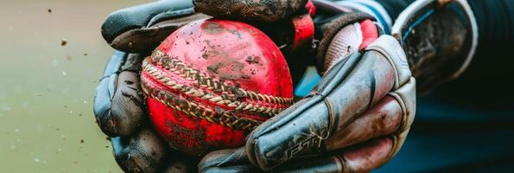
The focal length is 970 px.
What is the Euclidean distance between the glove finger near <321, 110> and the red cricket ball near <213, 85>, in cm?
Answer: 5.9
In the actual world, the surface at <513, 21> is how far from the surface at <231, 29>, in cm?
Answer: 21.5
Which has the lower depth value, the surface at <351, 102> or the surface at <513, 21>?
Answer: surface at <351, 102>
